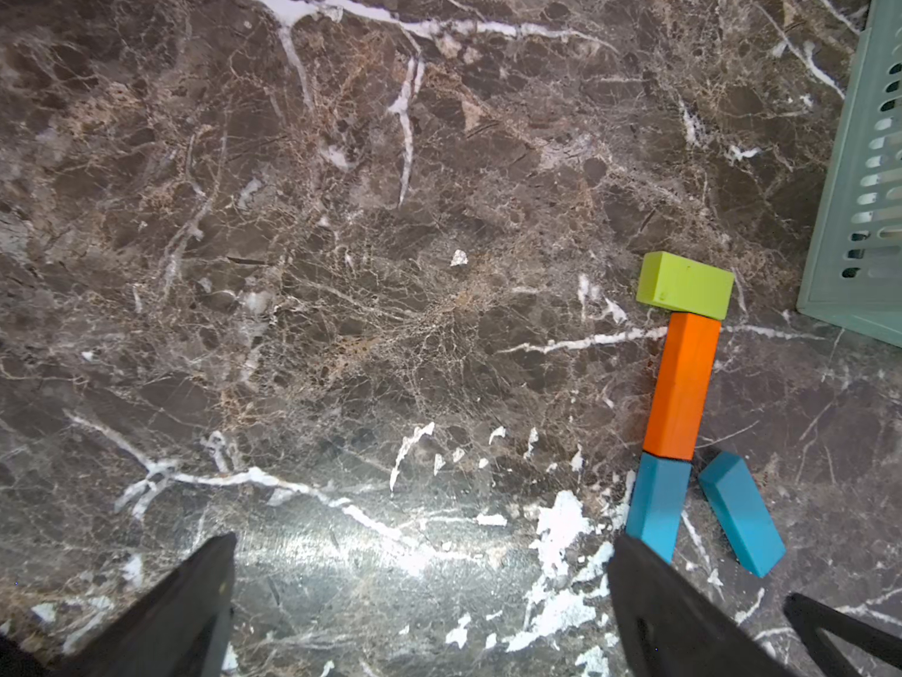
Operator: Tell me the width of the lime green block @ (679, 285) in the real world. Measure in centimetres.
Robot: 3.1 cm
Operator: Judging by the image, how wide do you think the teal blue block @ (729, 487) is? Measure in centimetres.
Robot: 3.6 cm
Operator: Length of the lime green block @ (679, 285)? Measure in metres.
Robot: 0.064 m
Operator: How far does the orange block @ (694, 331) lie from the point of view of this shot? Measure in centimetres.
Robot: 25.5 cm
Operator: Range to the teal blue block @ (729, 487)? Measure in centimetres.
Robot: 27.3 cm
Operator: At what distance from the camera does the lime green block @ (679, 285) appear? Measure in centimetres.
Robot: 24.9 cm
